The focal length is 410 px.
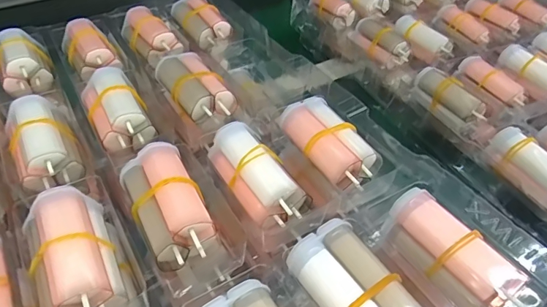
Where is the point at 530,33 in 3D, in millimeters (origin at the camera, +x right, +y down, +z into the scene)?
(300, -140, 478)

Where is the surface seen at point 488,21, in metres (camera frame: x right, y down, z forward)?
(0.247, -0.152, 0.471)

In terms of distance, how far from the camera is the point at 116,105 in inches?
10.57

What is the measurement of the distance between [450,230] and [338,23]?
0.340 meters

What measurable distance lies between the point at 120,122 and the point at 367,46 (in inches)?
10.95

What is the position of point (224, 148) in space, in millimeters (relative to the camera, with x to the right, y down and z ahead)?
(-29, -3, 245)

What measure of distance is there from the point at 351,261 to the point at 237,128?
0.106 m

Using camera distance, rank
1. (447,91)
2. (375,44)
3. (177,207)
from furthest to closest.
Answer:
(375,44)
(447,91)
(177,207)

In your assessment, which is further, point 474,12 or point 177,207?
point 474,12

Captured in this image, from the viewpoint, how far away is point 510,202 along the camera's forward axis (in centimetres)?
29.8

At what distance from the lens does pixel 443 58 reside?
425mm

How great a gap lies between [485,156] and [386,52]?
0.151 metres

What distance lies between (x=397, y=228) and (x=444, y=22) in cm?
33.9

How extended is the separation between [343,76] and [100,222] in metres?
0.340

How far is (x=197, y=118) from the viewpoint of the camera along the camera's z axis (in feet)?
0.913

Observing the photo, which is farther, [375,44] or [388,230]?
[375,44]

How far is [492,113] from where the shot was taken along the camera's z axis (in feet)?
1.183

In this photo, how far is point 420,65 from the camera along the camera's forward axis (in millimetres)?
431

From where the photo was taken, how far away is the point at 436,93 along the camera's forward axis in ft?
1.201

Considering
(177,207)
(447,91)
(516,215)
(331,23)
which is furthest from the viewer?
(331,23)

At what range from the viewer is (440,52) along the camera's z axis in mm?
424

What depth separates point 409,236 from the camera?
209 millimetres

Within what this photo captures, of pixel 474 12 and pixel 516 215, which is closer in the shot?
pixel 516 215
